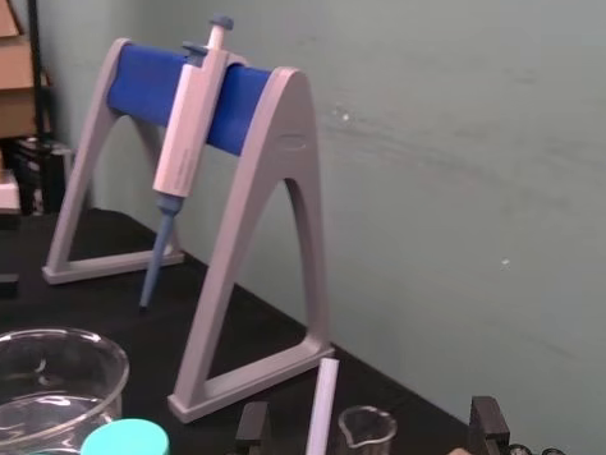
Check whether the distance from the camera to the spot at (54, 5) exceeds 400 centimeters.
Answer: Nope
